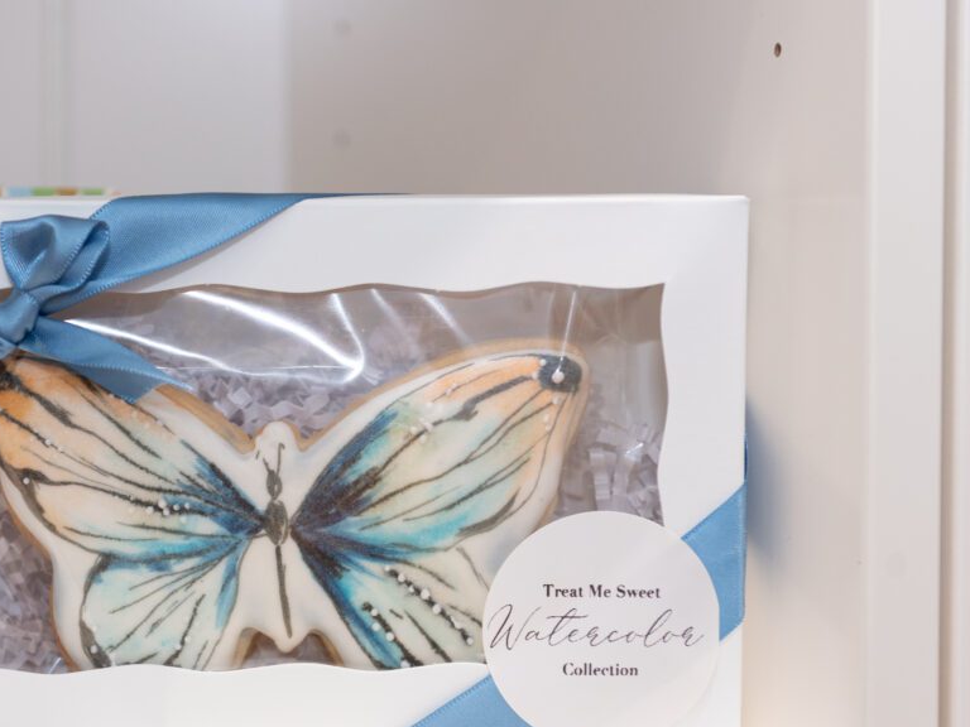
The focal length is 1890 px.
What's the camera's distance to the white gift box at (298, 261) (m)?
0.443 metres.
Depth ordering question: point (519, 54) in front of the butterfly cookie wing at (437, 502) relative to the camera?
No.
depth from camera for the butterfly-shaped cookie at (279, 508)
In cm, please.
44.3 centimetres.
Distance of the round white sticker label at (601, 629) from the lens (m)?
0.440 metres.
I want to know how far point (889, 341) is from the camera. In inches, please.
16.2 inches.
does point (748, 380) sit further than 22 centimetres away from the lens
Yes.
